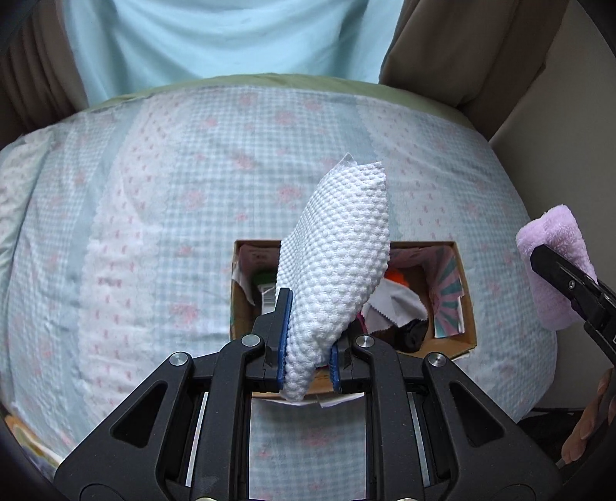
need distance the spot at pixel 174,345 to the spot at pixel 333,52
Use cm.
101.4
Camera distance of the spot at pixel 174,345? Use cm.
28.2
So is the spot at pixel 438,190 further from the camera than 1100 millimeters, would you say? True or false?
False.
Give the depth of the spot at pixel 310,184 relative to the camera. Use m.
0.429
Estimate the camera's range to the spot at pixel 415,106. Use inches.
24.2
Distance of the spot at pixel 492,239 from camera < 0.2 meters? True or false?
False.
